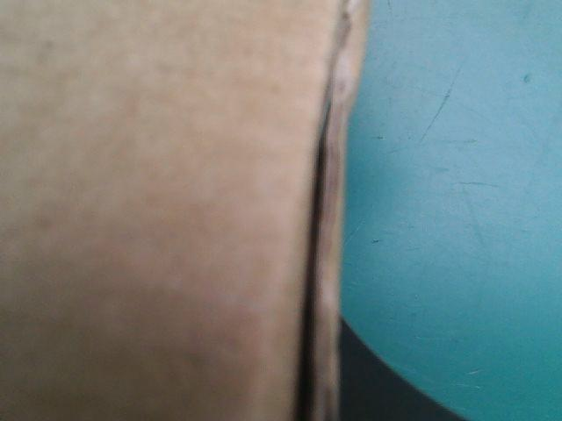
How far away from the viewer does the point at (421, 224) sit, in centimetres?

Close to 22.6 centimetres.

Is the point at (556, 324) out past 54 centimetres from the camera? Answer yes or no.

no

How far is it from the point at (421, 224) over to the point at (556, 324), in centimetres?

Just about 8.8 centimetres.

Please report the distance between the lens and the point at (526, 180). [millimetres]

About 216 millimetres.

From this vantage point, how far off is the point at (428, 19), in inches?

The depth is 8.2 inches.

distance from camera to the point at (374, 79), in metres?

Roughly 0.216 metres from the viewpoint.

